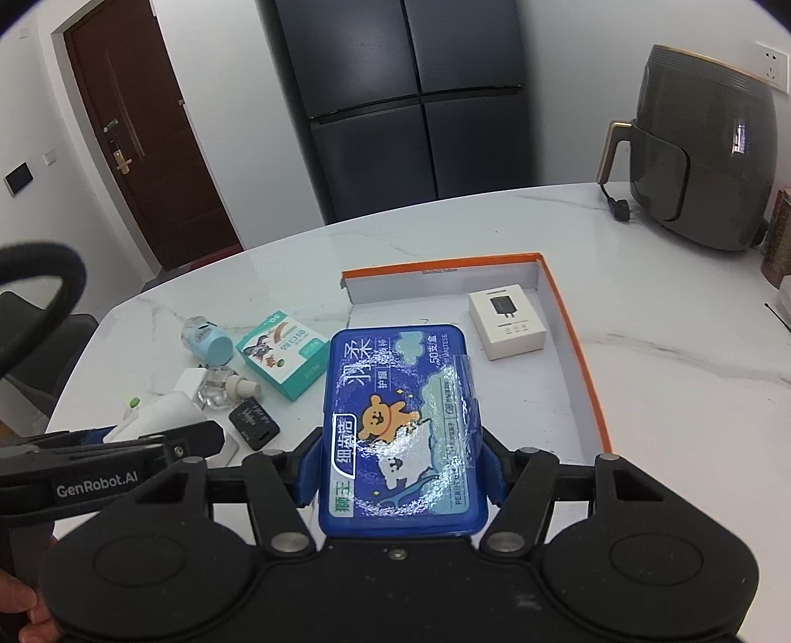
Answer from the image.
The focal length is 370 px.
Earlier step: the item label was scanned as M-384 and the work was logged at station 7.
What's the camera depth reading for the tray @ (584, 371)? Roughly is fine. I'd estimate 11 inches.
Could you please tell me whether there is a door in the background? Yes, there is a dark brown door in the background.
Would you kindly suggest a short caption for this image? Gripper at work over a white table
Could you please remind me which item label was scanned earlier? M-384
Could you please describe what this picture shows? A black gripper holds a blue case decorated with cartoon animals above a white table with a shallow orange-rimmed box, several small items and a dark grey appliance on it.
